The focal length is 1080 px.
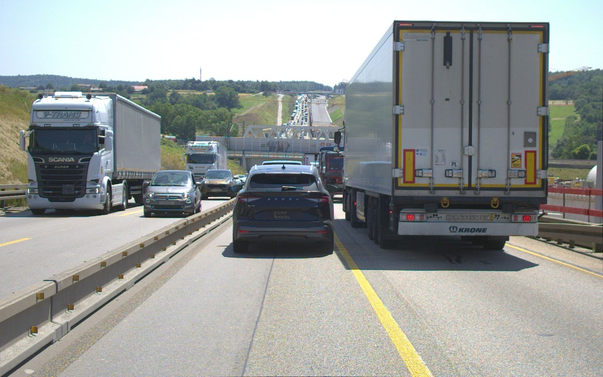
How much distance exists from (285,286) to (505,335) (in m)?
4.39

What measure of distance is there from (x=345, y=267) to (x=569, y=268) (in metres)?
3.56

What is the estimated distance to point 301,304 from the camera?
1201 cm

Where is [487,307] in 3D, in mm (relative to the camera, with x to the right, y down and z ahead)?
(2107, 1362, 12068)

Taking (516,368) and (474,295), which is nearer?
(516,368)

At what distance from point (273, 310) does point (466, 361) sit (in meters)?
3.38

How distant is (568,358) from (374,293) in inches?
180

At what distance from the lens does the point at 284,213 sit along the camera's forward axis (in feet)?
60.1

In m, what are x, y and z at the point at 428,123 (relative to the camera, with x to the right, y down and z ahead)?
(2.09, -0.98, 17.44)

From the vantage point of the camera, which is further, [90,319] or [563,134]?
[563,134]

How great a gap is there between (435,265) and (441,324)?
6.60 metres

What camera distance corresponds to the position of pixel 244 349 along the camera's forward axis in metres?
9.04

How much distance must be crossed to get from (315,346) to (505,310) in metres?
3.14

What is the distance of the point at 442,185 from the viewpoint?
17.4 metres

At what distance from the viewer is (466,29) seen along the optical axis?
17450mm

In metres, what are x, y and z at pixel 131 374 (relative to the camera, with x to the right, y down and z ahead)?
(-1.24, 1.39, 7.95)

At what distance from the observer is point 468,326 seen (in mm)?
10472

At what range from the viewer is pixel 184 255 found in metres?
18.5

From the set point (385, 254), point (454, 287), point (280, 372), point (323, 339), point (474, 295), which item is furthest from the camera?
point (385, 254)

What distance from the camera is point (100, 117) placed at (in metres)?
34.8

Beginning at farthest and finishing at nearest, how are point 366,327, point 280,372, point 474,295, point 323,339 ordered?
point 474,295
point 366,327
point 323,339
point 280,372

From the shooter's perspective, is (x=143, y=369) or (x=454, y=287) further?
(x=454, y=287)

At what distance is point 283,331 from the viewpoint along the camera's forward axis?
32.9 feet
